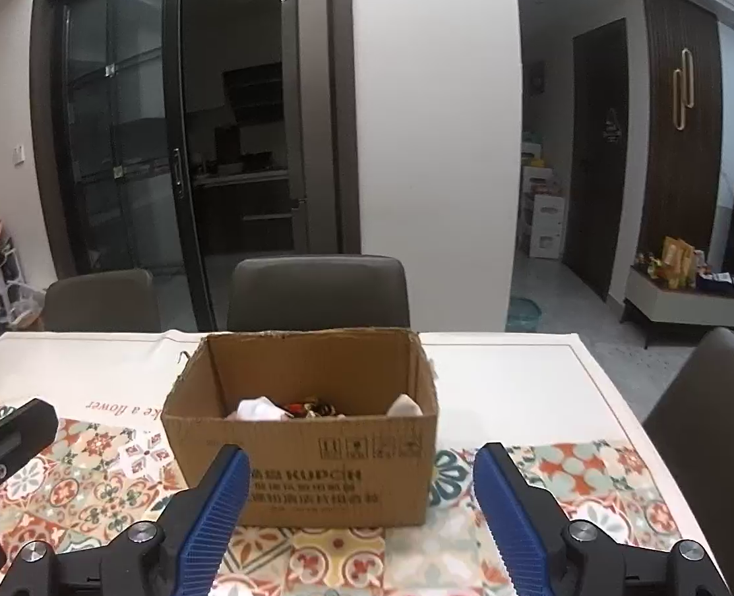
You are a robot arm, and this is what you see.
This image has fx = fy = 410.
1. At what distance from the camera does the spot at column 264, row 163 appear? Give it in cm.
362.2 cm.
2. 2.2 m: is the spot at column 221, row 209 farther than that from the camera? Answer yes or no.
Yes.
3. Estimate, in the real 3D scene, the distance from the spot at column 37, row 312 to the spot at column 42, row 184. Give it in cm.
63.9 cm.
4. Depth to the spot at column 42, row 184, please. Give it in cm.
147.4 cm.
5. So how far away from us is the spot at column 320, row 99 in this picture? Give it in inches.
58.1 in.
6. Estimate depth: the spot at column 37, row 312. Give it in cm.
154.0 cm.
